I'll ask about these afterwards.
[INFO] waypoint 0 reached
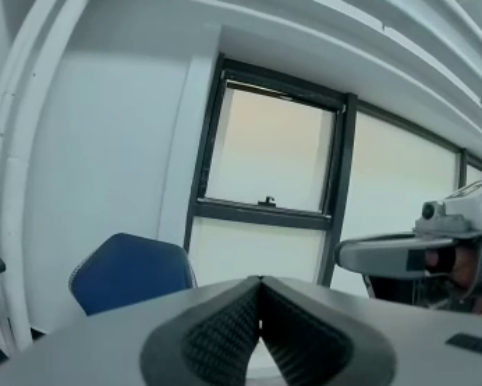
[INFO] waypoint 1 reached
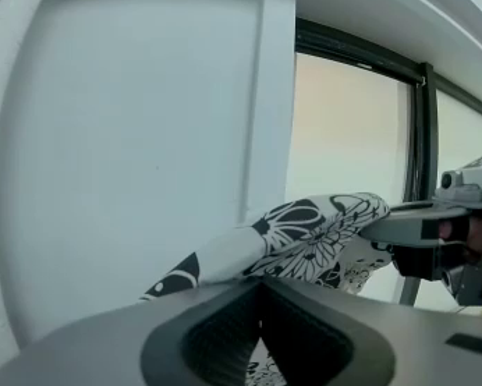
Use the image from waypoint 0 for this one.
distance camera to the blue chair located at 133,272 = 66.6cm
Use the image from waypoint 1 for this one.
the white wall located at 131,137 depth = 46.5cm
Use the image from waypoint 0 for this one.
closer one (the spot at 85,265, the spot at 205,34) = the spot at 85,265
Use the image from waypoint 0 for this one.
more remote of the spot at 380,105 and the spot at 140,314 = the spot at 380,105
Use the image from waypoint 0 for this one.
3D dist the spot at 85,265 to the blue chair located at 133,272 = 17.1cm
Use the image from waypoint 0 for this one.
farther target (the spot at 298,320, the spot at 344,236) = the spot at 344,236
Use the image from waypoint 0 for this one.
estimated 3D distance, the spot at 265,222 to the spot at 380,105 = 122.6cm
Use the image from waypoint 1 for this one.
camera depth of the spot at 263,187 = 49.6cm
